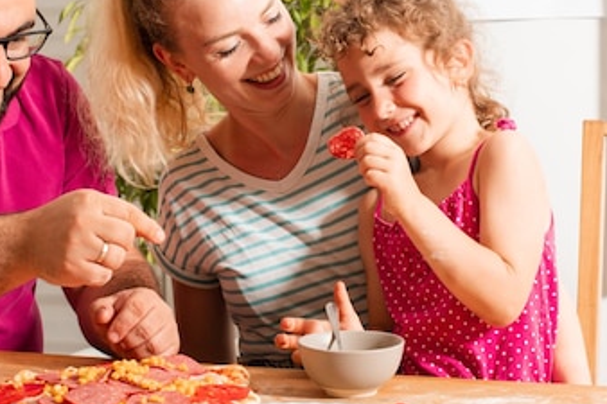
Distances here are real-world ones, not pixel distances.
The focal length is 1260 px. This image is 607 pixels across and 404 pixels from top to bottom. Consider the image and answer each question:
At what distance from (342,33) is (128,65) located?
47cm

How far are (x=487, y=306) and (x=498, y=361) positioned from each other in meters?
0.21

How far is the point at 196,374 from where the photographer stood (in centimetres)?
167

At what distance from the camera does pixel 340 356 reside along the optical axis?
1544 millimetres

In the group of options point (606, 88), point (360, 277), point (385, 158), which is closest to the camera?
point (385, 158)

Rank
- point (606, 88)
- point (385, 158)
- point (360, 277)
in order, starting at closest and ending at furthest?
point (385, 158), point (360, 277), point (606, 88)

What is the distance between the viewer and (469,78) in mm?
2151

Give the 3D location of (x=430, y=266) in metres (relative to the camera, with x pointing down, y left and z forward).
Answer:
(0.10, -0.20, 1.96)

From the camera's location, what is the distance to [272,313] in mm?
2226

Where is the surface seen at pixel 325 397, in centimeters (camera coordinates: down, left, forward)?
(25, -3, 162)

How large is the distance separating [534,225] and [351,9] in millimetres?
471

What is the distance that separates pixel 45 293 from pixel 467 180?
2865 mm

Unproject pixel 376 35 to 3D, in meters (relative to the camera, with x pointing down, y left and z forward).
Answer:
(-0.27, -0.12, 2.02)

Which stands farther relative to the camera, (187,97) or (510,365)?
(187,97)

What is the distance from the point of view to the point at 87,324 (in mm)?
2222

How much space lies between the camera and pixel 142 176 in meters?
2.38

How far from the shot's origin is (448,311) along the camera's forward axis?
2012mm

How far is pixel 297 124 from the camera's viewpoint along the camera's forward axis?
7.41 feet

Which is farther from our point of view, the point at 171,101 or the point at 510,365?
the point at 171,101

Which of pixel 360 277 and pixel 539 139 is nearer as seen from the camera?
pixel 360 277

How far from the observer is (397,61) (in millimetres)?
2010

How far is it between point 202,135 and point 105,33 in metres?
0.26

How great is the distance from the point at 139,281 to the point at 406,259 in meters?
0.46
